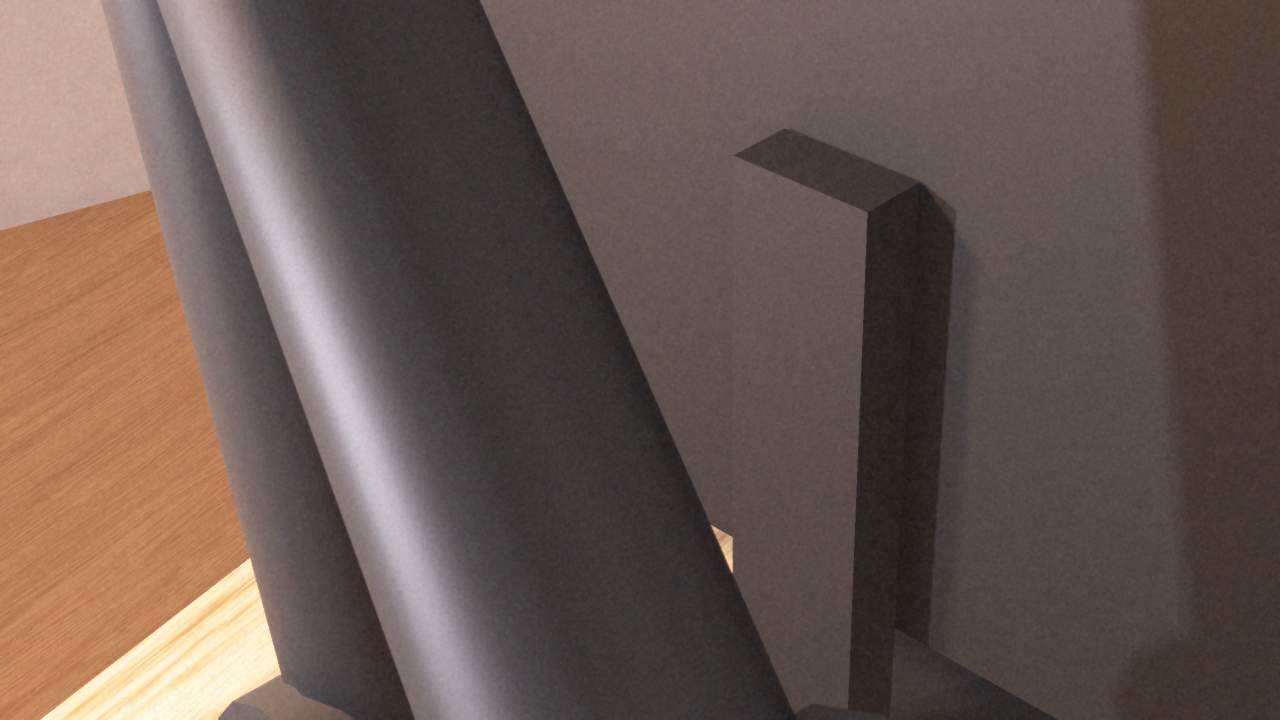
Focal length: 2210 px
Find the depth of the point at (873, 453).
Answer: It's 72.7 cm away.
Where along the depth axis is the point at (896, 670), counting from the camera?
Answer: 90.0 cm, roughly.
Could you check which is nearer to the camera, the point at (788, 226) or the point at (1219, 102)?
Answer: Going with the point at (1219, 102).
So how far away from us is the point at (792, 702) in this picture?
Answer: Maybe 80.3 cm.
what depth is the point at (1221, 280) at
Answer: The point at (1221, 280) sits about 62.0 cm away.
